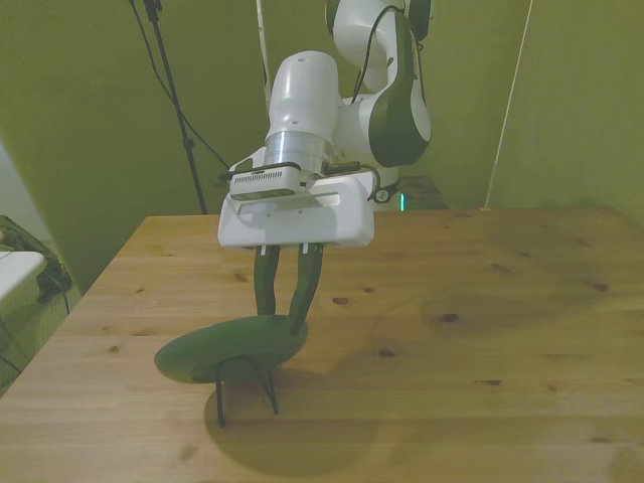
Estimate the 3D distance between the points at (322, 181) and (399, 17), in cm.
31.2
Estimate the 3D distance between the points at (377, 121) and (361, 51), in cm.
19.8
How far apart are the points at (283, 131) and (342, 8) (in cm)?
29.3
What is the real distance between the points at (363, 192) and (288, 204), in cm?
9.4
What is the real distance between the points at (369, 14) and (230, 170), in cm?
32.3
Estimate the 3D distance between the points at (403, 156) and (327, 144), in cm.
10.3
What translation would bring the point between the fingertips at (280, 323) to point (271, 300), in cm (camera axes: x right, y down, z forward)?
-1.3, -2.3, 2.0
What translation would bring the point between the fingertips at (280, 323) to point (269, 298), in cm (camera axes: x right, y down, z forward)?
-1.5, -2.6, 1.6
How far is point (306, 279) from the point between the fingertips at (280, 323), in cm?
6.1
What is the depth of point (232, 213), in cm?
49.3
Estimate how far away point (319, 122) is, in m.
0.46
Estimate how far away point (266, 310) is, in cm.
45.1
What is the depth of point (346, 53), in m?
0.64
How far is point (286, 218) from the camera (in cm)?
45.0
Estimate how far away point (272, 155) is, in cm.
45.1
